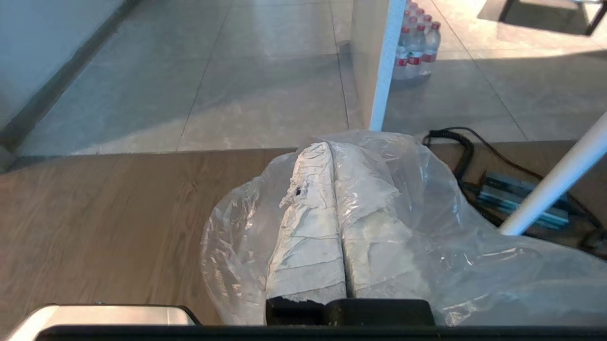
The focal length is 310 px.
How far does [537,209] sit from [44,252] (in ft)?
4.110

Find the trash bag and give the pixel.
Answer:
[427,227]

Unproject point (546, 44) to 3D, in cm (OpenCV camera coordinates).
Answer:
(116.9, -61.5, 144.0)

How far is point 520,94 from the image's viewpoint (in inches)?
47.13

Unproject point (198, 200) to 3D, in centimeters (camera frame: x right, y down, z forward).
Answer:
(-31.6, 8.6, 91.5)

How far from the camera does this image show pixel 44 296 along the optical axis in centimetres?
74.6

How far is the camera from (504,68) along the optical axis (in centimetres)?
131.6

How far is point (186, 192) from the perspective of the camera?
36.91 inches

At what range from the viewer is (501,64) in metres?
1.338

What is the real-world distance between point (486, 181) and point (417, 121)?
13.21 inches

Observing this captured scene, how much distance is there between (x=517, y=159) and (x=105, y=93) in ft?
5.262

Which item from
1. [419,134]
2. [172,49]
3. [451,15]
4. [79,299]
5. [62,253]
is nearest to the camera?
[79,299]

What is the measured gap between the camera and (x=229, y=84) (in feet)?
4.271

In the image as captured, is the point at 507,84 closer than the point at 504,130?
No

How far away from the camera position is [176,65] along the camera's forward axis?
55.90 inches

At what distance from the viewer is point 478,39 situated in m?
1.484

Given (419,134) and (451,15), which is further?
(451,15)

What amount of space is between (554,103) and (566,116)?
0.082 m
